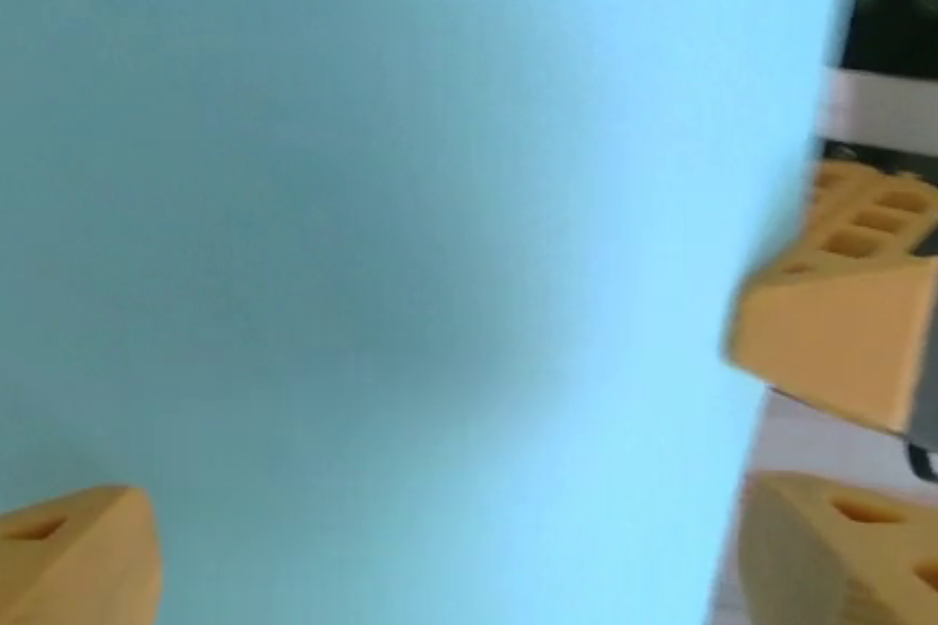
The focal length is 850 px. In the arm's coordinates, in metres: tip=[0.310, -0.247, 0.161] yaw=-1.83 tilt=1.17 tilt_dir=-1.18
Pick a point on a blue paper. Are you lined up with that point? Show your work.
Blue paper: pixel (279, 112)
Spot straight below the gripper: (248, 487)
Error right in the image ≈ -0.009 m (measured in the arm's xy plane; from this camera angle, the point appears right of the landing spot)
Error up in the image ≈ 0.045 m
Image right, in the arm's axes = (cos(yaw), sin(yaw)) = (cos(-1.83), sin(-1.83)) = (-0.256, -0.967)
Image up, in the arm's axes = (-sin(yaw), cos(yaw)) = (0.967, -0.256)
Move = error right × image right + error up × image up = -0.009 × (-0.256, -0.967) + 0.045 × (0.967, -0.256) = (0.046, -0.003) m
Target = tip + move = (0.310, -0.247) + (0.046, -0.003) = (0.356, -0.250) m
Length of the move = √(0.046² + (-0.003)²) = 0.046 m
Lined up (within 0.02 m)? 0.046 ≥ 0.02, so no
